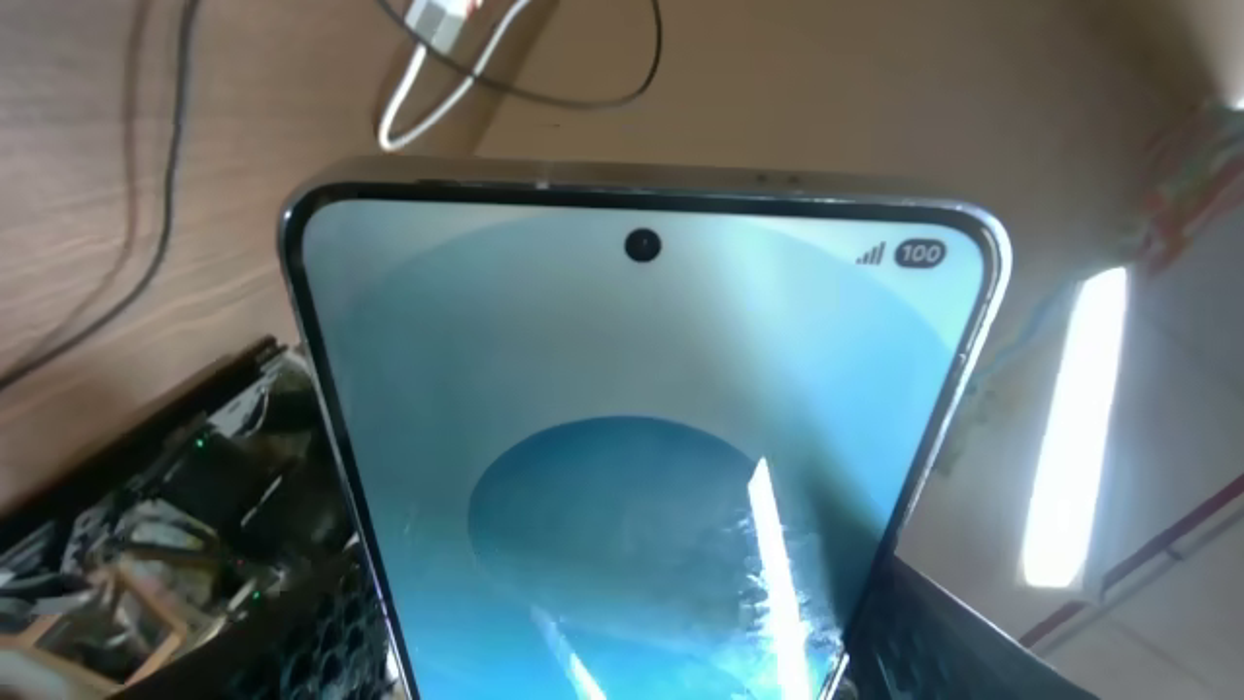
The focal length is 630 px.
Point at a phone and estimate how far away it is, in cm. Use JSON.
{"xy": [646, 352], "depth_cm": 6.9}
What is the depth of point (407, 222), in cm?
6.2
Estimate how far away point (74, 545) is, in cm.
41.0
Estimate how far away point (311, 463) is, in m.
0.505
